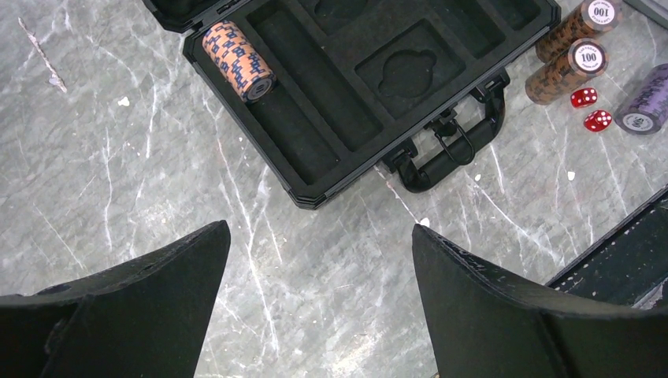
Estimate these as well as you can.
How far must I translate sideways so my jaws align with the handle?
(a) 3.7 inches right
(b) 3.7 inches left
a
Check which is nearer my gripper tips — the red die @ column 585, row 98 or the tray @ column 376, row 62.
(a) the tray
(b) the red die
a
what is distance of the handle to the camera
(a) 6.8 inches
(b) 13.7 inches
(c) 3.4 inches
b
